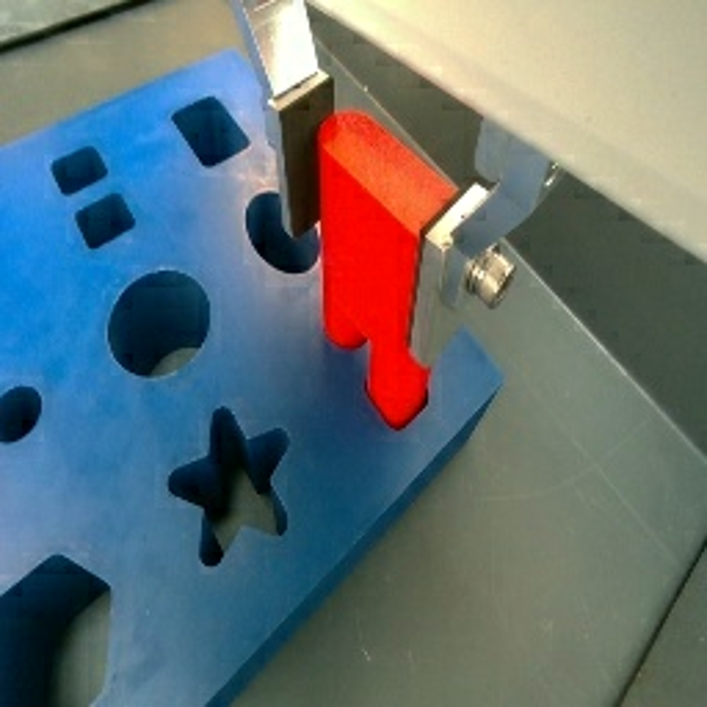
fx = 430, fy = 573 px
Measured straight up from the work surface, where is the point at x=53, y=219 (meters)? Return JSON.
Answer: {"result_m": 0.049}
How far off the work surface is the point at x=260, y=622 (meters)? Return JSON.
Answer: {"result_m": 0.049}
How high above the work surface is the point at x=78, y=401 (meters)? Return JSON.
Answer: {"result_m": 0.049}
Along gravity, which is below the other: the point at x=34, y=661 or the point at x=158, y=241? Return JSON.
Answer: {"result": "point at x=34, y=661"}
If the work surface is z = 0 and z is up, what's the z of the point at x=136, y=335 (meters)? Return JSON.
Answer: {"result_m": 0.027}
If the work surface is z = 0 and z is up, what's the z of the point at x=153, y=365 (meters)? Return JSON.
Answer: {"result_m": 0.000}
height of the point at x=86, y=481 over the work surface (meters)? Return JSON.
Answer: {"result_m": 0.050}
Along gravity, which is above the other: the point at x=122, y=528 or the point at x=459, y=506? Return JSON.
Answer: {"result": "point at x=122, y=528"}
